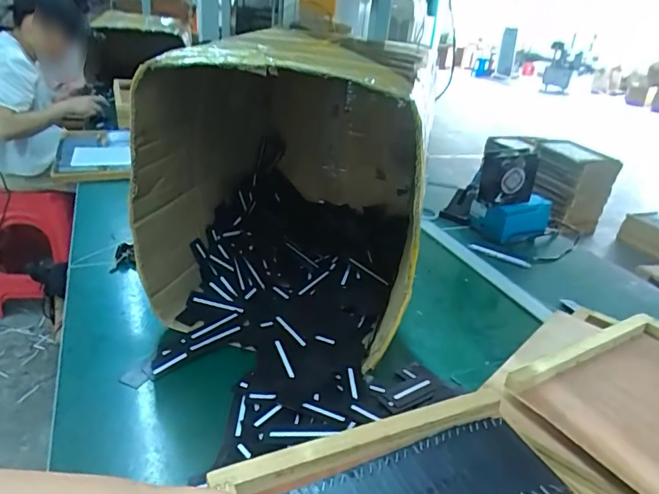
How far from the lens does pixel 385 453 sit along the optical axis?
443 mm

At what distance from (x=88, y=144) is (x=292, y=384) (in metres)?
0.960

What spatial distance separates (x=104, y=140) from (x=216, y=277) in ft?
2.530

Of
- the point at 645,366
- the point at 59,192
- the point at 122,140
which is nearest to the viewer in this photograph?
the point at 645,366

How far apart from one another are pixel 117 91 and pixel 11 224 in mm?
599

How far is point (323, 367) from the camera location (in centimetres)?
64.6

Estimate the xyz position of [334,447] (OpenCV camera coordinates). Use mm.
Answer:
(4, 175, 420)

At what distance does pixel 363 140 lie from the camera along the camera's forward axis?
820mm

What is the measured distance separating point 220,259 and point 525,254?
660 mm

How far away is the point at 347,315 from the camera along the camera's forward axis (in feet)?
2.449

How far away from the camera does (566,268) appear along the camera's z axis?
0.996 meters

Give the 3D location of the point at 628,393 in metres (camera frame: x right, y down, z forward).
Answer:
(0.355, 0.174, 0.568)

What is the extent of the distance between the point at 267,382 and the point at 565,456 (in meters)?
0.350

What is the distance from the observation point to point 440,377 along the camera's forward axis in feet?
2.246

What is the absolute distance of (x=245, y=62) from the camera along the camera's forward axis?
0.482m

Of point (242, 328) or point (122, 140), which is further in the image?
point (122, 140)

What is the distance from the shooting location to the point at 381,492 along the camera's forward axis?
15.95 inches

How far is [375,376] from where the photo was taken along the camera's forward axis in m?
0.668

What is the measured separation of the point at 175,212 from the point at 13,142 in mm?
983

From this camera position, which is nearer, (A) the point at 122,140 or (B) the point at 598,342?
(B) the point at 598,342

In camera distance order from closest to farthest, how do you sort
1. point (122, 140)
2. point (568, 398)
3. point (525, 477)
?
point (525, 477) < point (568, 398) < point (122, 140)

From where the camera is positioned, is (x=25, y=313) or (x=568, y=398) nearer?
(x=568, y=398)

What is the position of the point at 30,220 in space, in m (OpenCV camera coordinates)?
(-1.003, -0.089, 1.623)
